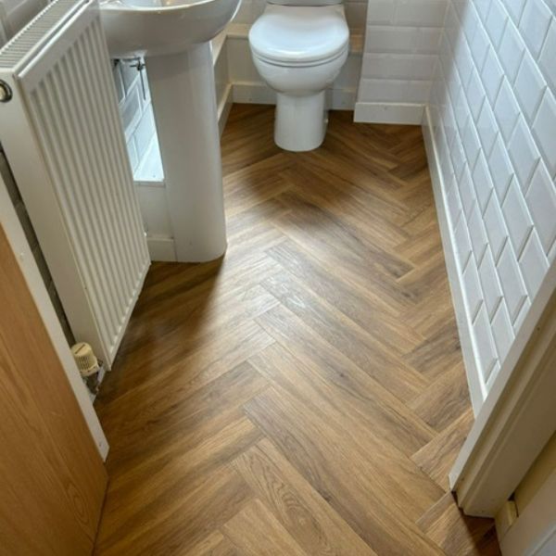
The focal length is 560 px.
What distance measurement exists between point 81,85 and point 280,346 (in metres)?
0.88

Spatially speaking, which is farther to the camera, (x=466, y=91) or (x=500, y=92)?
(x=466, y=91)

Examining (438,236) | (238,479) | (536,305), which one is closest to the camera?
(536,305)

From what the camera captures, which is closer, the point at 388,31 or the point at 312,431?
the point at 312,431

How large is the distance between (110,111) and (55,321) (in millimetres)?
539

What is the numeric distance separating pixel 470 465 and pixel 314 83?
1.47 m

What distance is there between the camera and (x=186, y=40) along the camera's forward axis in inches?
51.9

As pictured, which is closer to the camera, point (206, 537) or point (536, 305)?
point (536, 305)

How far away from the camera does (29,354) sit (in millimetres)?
917

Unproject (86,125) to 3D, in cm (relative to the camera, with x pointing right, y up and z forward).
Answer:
(-40, 32, 117)

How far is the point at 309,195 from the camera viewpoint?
218cm

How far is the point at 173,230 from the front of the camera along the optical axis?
182 cm

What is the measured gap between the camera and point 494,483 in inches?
46.7

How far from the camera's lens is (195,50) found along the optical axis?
4.78 ft

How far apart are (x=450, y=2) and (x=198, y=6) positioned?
1302mm

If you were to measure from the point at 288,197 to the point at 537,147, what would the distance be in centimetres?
109

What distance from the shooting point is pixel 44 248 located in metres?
1.13

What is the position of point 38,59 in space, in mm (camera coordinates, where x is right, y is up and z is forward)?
(-406, 370, 945)

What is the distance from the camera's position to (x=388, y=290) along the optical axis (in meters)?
1.81

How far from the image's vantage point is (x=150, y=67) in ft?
4.80

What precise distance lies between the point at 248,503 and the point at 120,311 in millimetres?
576

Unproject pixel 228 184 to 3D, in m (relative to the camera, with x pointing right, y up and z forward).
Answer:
(-0.20, 0.37, 2.23)

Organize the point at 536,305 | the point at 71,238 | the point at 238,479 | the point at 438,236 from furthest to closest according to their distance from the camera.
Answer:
the point at 438,236 > the point at 238,479 > the point at 71,238 > the point at 536,305
